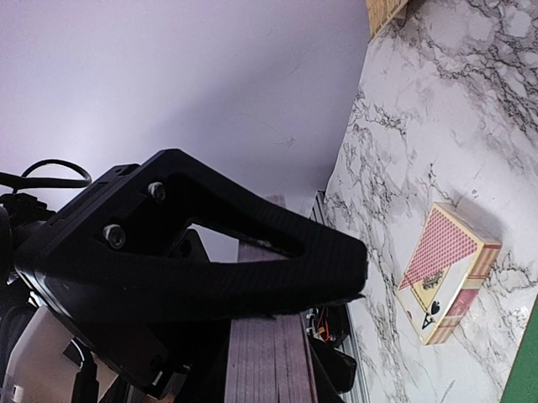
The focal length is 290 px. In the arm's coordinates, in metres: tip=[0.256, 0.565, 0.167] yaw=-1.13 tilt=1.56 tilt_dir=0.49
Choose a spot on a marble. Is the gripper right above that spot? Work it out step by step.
Marble: pixel (443, 125)
Going straight down, the gripper lands at: (523, 328)
Gap right in the picture ≈ 0.071 m, ignoring height (the point only appears left of the landing spot because of the viewpoint)
Gap up in the picture ≈ 0.161 m
Picture right, in the arm's axes = (cos(yaw), sin(yaw)) = (cos(-1.13), sin(-1.13)) = (0.427, -0.904)
Picture up, in the arm's axes = (-sin(yaw), cos(yaw)) = (0.904, 0.427)
Move = gap right × picture right + gap up × picture up = 0.071 × (0.427, -0.904) + 0.161 × (0.904, 0.427) = (0.176, 0.005) m
Goal = tip + move = (0.256, 0.565) + (0.176, 0.005) = (0.432, 0.570) m
Distance to move = √(0.176² + 0.005²) = 0.176 m
Lined up (within 0.02 m)? 0.176 ≥ 0.02, so no
